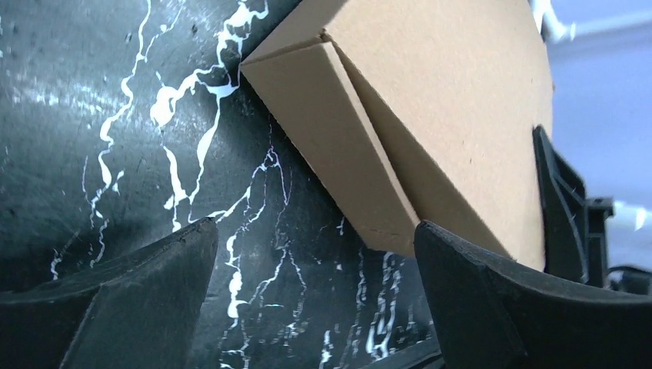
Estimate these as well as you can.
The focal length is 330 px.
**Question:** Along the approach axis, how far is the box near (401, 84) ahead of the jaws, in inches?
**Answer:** Approx. 2.4 in.

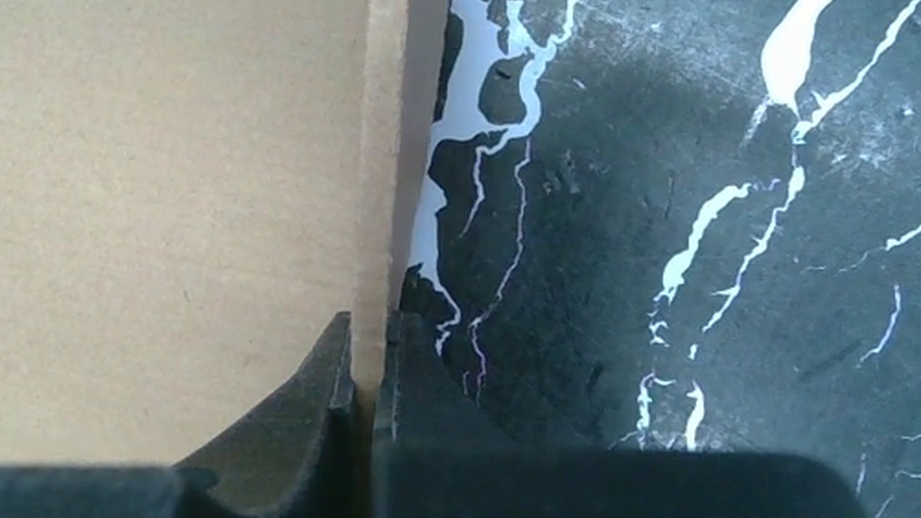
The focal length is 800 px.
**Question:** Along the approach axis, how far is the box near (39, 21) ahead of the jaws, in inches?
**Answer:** Approx. 2.5 in.

